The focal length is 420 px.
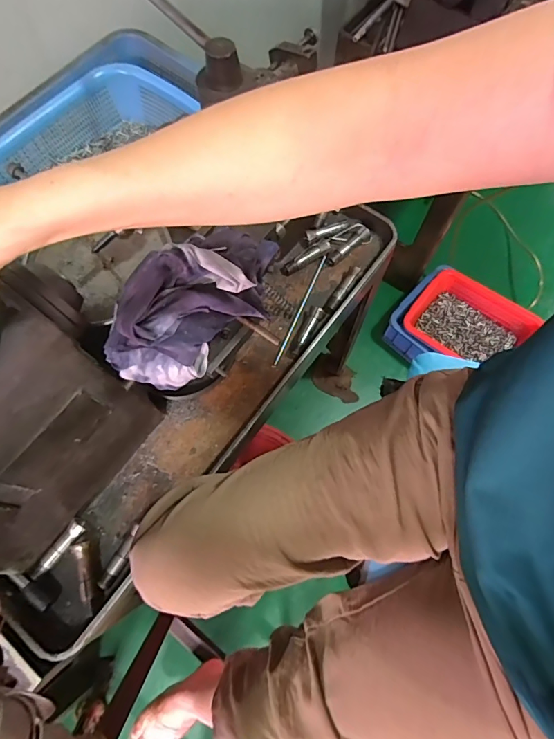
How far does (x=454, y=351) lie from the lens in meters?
1.170

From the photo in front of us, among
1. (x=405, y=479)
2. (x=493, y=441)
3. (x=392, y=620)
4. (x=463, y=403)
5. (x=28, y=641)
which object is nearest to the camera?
(x=493, y=441)

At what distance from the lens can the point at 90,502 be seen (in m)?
0.542

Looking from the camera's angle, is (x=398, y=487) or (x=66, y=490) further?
(x=66, y=490)

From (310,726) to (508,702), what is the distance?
0.712 ft

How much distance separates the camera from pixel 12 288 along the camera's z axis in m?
0.315

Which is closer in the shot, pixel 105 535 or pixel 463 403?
pixel 463 403

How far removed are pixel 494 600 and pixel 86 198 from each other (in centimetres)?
38.2

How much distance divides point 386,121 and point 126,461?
1.634 feet

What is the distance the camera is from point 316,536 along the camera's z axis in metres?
0.395

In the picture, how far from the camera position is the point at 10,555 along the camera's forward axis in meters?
0.469

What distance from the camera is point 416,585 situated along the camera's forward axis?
0.431 meters

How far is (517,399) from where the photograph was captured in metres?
0.259

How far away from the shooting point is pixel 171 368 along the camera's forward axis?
0.373m

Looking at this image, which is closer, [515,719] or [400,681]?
[515,719]

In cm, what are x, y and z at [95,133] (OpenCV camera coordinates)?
(-28.8, -37.7, 64.3)

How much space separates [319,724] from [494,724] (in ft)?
0.598

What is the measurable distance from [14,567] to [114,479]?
12.8 cm

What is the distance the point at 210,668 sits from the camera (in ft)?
2.888

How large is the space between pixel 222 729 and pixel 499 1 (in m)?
1.138

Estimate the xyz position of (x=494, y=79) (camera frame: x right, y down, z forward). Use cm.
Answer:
(9.5, -12.6, 16.8)

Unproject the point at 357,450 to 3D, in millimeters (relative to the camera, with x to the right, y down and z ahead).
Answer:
(75, 73, 397)

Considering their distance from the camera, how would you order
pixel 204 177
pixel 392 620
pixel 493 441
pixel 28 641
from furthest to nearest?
pixel 28 641 → pixel 392 620 → pixel 493 441 → pixel 204 177
